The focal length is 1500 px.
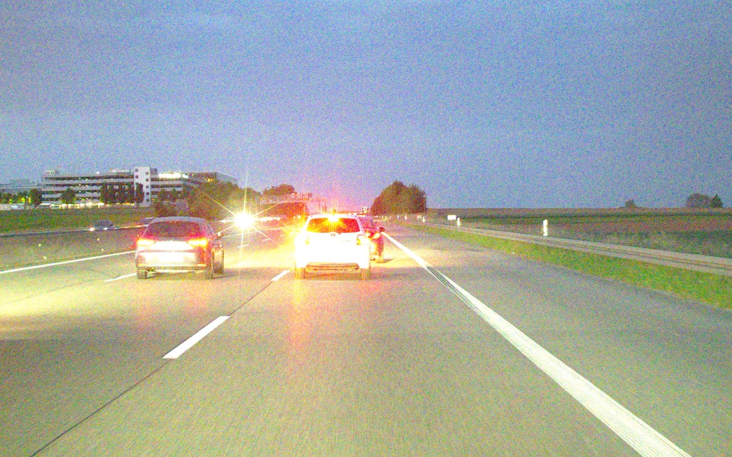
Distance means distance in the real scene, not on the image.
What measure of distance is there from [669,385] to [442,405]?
2392 mm

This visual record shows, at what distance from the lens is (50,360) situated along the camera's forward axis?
15283 millimetres

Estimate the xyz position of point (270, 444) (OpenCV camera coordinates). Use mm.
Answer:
(-626, 1415, 9920)

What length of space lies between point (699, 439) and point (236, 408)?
3592 mm

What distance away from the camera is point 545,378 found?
13854 mm

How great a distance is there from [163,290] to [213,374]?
14.8 meters

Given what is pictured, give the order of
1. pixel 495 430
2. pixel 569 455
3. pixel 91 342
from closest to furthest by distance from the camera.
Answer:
1. pixel 569 455
2. pixel 495 430
3. pixel 91 342

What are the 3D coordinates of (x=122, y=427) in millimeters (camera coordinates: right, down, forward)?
(-1722, 1397, 10631)

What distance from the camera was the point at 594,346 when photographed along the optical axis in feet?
56.2

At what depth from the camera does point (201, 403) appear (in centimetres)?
1202

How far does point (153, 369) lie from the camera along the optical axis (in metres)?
14.5

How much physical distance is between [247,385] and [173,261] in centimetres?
1897

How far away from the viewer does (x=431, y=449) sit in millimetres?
9675

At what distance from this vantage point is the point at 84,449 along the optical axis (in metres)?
9.58

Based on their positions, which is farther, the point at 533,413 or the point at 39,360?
the point at 39,360

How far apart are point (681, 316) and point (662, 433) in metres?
12.2

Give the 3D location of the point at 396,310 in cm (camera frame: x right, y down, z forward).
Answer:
(47, 127, 2349)

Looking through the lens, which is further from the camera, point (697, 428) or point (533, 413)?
point (533, 413)

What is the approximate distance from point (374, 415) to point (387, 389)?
1.68 m

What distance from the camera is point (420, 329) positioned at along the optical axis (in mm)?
19463

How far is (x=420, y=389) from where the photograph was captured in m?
12.9

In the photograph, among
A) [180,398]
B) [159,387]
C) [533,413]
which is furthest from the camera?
[159,387]

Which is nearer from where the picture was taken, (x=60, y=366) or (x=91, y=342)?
(x=60, y=366)
